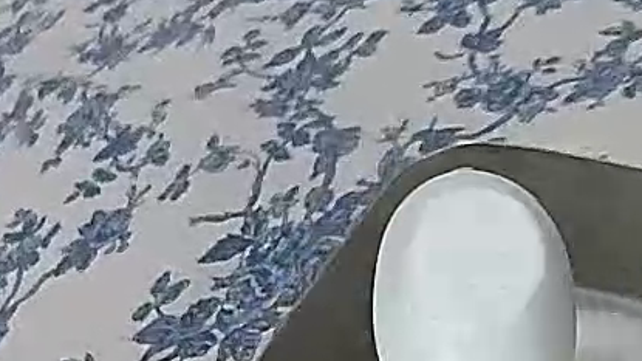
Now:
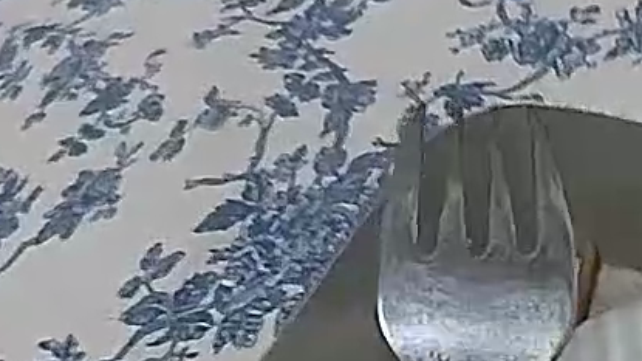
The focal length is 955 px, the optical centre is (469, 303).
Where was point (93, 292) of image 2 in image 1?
[108, 316]
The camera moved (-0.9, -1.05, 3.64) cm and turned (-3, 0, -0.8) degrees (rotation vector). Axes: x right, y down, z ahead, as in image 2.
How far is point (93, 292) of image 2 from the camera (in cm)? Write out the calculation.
In image 1: (108, 316)
Lens distortion: too large to triangulate
Depth by eye: about 29.0 cm
